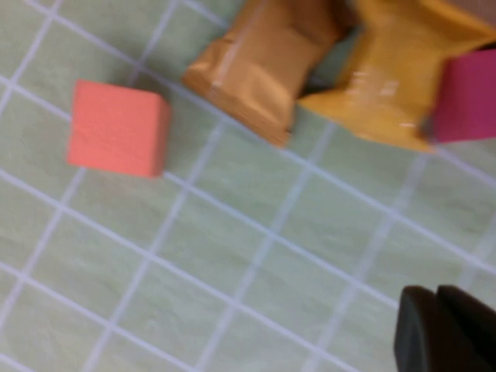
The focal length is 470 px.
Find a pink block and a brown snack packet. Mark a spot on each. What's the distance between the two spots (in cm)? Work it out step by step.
Pink block: pixel (463, 116), depth: about 20.6 cm
Brown snack packet: pixel (252, 71), depth: about 21.8 cm
Gap in the image plane: about 9.4 cm
Depth gap = 21.8 - 20.6 = 1.2 cm
Distance = sqrt(gap in the image plane^2 + depth gap^2) = sqrt(9.4^2 + 1.2^2) = 9.5 cm
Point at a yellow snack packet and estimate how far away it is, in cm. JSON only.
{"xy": [383, 97], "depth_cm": 20.7}
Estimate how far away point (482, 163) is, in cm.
24.2
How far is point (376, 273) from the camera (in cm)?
23.9
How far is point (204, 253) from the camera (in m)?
0.24
